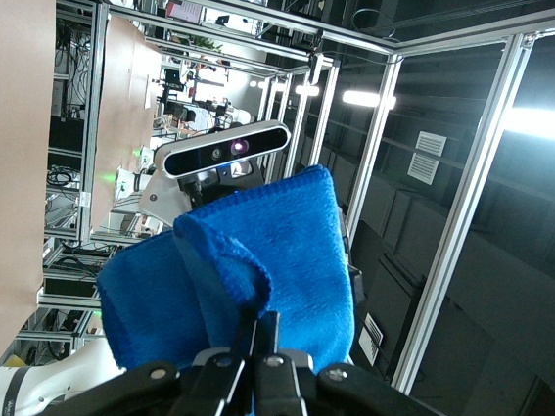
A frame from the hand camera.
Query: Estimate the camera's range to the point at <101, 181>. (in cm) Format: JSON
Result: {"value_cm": 201.0}
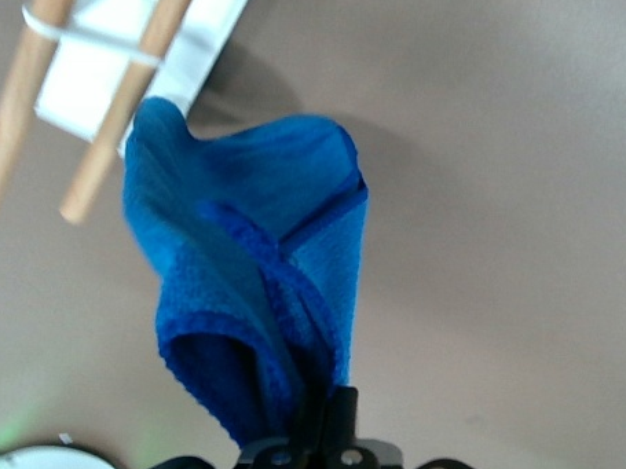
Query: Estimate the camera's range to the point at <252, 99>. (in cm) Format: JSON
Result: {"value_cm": 40.3}
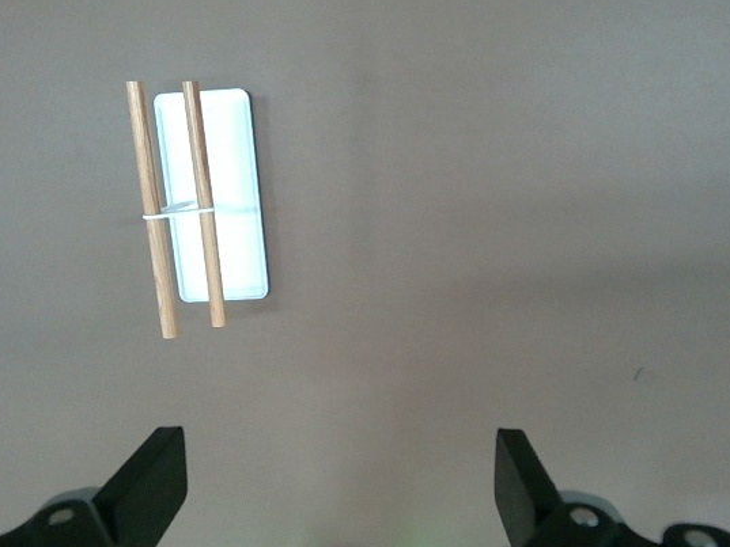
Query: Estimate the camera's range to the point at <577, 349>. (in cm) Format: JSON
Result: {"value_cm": 63.8}
